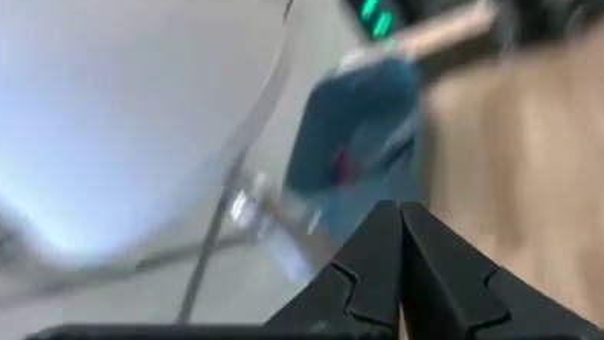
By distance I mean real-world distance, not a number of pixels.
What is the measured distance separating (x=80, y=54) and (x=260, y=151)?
8.963ft

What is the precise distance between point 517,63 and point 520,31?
0.054 meters

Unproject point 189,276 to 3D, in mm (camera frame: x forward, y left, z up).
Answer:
(2481, 530, -512)

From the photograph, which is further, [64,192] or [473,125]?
[473,125]

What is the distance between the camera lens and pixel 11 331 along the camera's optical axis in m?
3.094

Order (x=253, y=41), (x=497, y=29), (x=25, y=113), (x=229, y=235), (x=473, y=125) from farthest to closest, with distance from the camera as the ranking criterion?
(x=229, y=235) > (x=497, y=29) > (x=473, y=125) > (x=253, y=41) > (x=25, y=113)

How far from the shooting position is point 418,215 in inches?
3.78

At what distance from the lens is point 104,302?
275.9 centimetres

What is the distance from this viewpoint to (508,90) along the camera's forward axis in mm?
748

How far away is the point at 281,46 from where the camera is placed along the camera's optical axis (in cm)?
35.3

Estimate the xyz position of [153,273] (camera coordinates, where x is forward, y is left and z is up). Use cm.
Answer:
(269.2, 76.0, -53.6)

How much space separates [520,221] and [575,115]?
0.601ft

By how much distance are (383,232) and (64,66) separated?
0.794ft

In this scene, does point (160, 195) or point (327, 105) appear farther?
point (327, 105)

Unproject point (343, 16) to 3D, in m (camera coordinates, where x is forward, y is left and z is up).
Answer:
(3.486, -0.306, 1.106)

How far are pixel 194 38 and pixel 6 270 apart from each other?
4060 millimetres

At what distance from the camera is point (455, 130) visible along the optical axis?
0.759 m

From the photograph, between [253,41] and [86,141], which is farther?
[253,41]

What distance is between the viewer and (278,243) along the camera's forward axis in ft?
1.648

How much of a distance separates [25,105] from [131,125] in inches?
2.10

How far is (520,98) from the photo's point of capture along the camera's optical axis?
2.360 feet

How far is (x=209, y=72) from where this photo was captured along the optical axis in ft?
1.005

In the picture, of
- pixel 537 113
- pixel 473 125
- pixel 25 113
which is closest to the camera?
pixel 25 113
